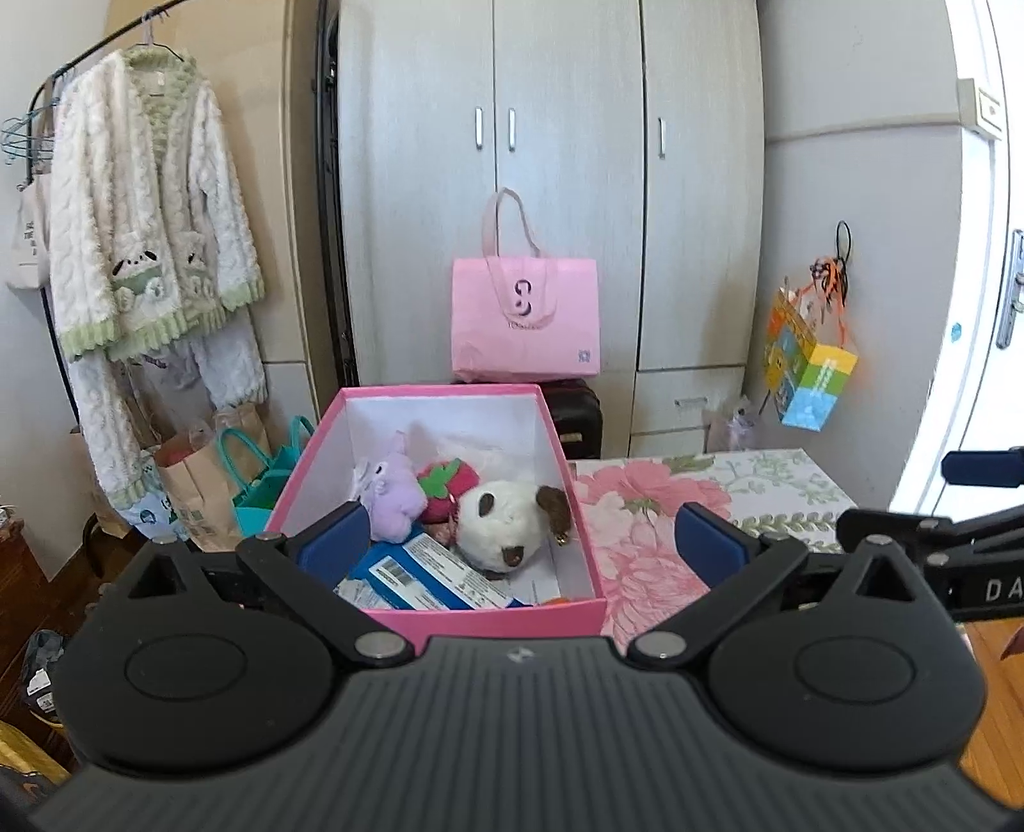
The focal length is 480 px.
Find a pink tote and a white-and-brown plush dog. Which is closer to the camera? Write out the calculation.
Pink tote: at (524, 316), depth ≈ 99.8 cm
White-and-brown plush dog: at (506, 521), depth ≈ 35.2 cm
Depths: 35.2 < 99.8
Closer: white-and-brown plush dog
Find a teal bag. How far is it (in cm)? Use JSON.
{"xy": [257, 498], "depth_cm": 97.2}
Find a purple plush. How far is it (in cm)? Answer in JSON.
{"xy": [389, 489], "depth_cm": 36.0}
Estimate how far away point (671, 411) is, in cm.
128.2
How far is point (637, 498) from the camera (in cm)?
48.8
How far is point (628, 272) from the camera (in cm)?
110.7
